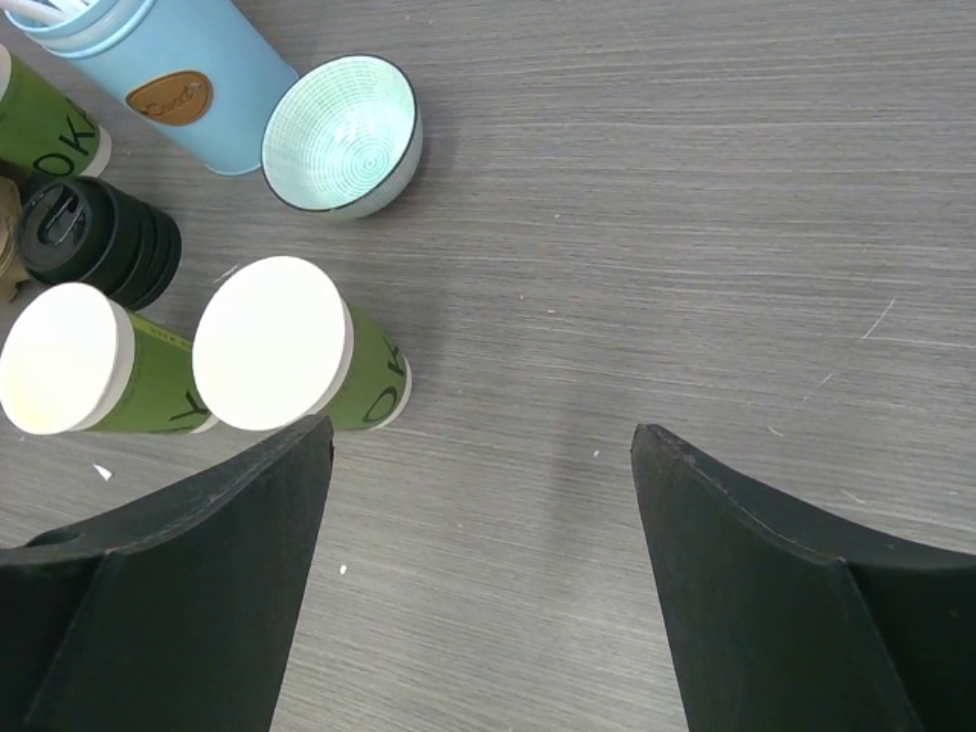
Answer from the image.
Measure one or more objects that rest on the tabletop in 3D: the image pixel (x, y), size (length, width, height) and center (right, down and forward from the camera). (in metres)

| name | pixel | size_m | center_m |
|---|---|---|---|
| green paper cup | [345, 141] | [0.112, 0.107, 0.059] | [-0.085, -0.144, 0.404] |

